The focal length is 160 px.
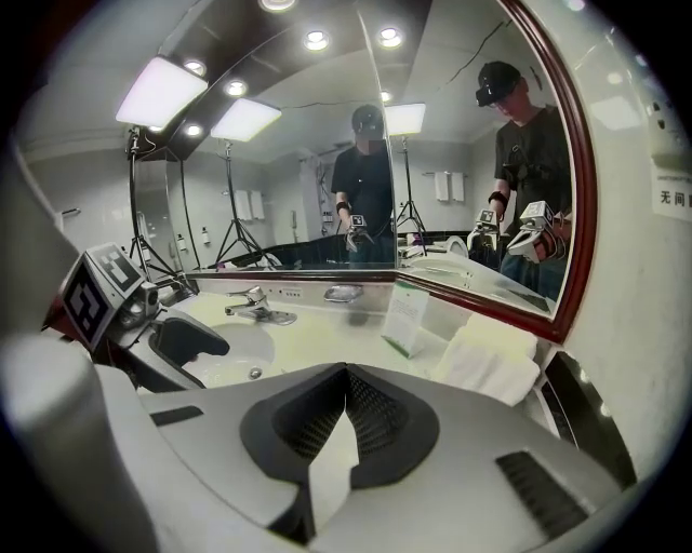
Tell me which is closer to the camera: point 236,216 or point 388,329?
point 388,329

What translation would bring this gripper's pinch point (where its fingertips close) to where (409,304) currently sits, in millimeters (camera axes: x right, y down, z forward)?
(130, -6, 208)

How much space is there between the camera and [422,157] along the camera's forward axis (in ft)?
5.426

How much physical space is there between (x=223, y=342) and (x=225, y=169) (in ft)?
6.909

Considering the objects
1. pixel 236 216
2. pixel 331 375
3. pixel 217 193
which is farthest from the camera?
pixel 217 193

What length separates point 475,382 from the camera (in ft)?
0.547

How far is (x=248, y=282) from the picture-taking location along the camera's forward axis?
64.3cm

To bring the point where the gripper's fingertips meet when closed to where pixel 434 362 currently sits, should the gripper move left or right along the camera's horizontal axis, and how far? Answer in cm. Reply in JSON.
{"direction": "right", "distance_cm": 17.9}

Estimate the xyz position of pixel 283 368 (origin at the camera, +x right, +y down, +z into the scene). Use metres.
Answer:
(-0.126, 0.174, 0.286)

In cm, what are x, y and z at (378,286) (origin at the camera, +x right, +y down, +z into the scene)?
(8.7, 1.7, 45.4)

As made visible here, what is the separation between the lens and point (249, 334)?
0.461 meters

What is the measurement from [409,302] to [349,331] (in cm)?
18.6

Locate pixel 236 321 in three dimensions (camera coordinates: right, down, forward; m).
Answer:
(-0.405, 0.147, 0.513)

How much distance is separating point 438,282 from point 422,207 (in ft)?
6.464

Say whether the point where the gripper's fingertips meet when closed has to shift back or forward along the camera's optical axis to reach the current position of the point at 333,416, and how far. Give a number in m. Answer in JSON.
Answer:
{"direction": "back", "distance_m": 0.020}

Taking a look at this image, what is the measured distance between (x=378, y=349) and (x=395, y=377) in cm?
28.4

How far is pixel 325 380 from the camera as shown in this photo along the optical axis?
0.082 meters

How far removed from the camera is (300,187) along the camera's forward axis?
6.142 ft

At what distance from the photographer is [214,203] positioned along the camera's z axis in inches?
51.49

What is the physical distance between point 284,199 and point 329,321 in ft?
6.766

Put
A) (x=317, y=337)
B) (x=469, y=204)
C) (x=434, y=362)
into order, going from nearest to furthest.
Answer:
(x=434, y=362)
(x=317, y=337)
(x=469, y=204)

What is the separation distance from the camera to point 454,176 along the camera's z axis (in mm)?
1644

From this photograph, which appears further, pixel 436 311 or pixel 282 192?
pixel 282 192

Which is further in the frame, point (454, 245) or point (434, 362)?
point (454, 245)

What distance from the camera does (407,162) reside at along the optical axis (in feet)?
4.002

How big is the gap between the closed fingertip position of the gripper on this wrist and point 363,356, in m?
0.254

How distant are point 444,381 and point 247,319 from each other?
1.989 feet
